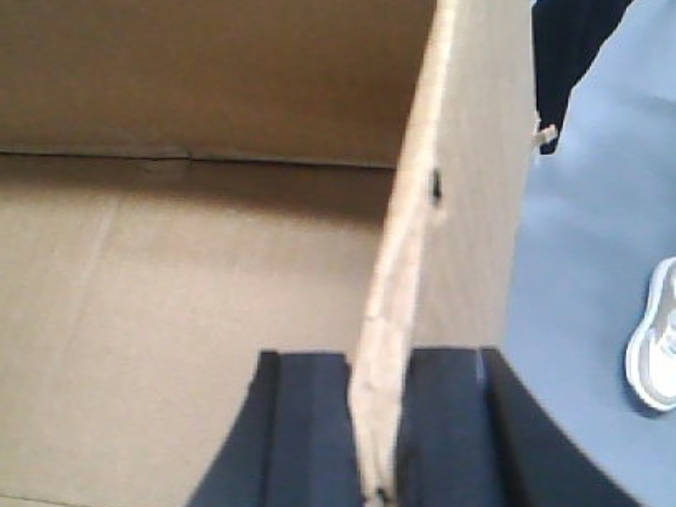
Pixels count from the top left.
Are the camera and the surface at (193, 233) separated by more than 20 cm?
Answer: yes
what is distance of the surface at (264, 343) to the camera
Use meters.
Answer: 0.332 m
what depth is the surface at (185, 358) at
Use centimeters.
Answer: 33.5 cm
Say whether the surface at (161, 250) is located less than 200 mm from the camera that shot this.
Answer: no
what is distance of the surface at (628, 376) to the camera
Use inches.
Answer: 48.3 in
